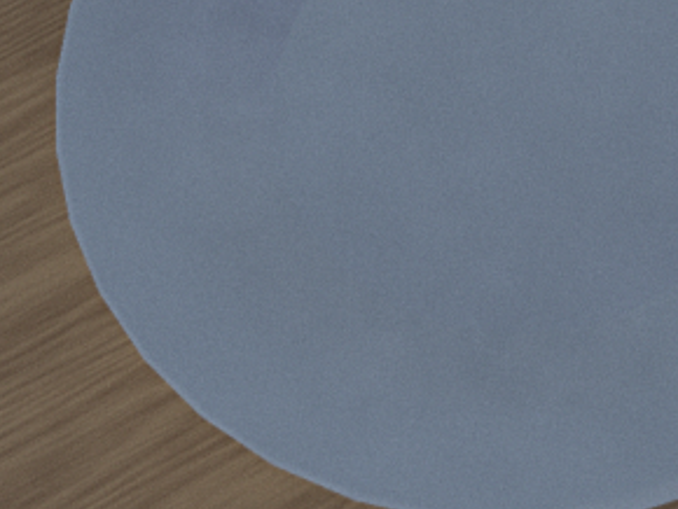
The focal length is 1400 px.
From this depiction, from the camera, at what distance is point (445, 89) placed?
0.937ft

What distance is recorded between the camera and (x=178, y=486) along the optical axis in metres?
0.269

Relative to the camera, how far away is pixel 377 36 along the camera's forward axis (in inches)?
11.51

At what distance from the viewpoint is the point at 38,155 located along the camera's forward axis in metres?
0.299

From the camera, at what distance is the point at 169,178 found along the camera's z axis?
0.277 metres

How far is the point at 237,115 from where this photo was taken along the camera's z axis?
0.287 metres

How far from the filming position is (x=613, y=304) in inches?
10.40
